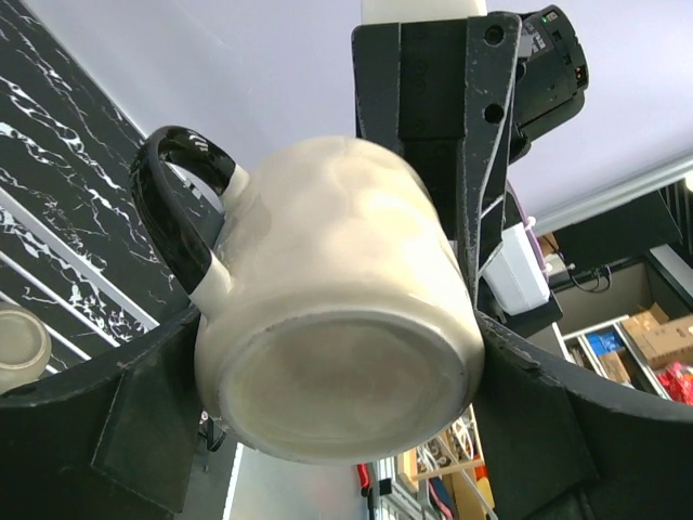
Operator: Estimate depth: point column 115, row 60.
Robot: roughly 22.8 inches
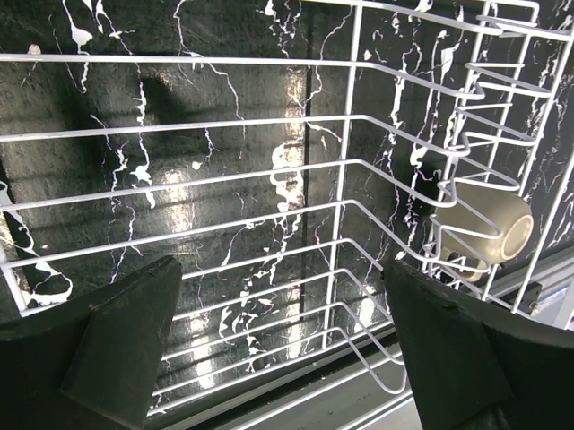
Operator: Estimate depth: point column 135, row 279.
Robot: roughly 4.4 inches
